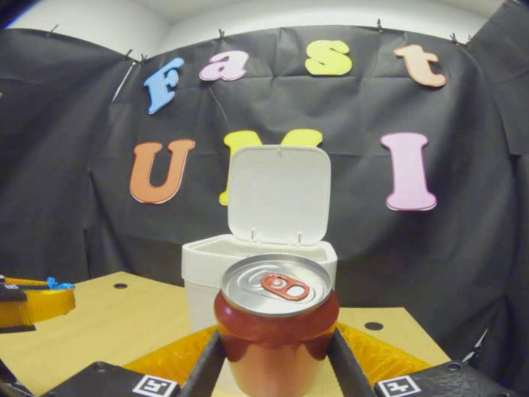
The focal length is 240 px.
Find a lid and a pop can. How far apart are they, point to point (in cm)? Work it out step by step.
Lid: at (277, 173), depth ≈ 43.6 cm
Pop can: at (277, 303), depth ≈ 9.8 cm
Gap in the image plane ≈ 14.0 cm
Depth gap = 43.6 − 9.8 = 33.8 cm
Total distance = √(gap in the image plane² + depth gap²) = √(14.0² + 33.8²) = 36.6 cm
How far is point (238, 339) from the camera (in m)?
0.097
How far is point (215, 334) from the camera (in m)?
0.120
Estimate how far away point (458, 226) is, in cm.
62.3
